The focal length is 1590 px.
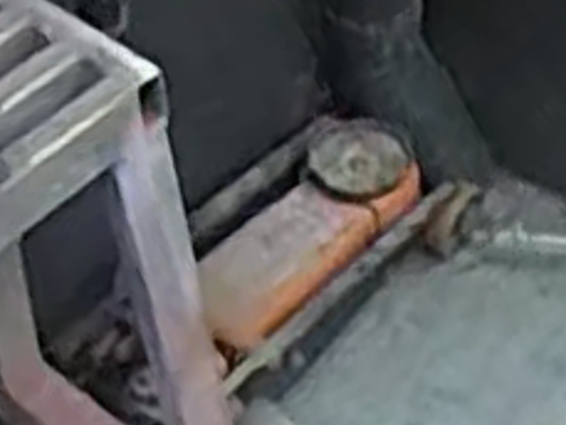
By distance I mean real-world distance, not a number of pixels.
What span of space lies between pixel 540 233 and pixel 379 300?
0.693 feet

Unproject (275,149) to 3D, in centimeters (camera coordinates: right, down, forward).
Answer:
(-0.9, -7.7, 193.7)

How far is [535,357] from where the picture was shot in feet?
5.906

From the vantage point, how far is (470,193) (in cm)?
187.9

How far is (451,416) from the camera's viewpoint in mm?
1770

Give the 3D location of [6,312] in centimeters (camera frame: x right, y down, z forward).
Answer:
(-27.5, 9.9, 157.1)

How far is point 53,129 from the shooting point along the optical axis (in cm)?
107.0

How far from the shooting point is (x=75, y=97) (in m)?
1.095

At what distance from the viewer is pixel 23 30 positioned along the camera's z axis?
1167 mm

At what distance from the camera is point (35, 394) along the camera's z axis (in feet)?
5.385

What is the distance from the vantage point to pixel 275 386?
5.457 ft

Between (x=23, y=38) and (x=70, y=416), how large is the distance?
1.948 ft

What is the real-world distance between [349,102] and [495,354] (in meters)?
0.354

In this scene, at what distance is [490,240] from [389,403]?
0.254m

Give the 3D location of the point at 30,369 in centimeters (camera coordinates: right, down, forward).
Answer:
(-25.9, 16.1, 162.6)

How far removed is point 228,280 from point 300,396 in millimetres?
163

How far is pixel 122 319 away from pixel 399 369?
1.163 feet

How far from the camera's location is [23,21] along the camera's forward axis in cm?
118.1
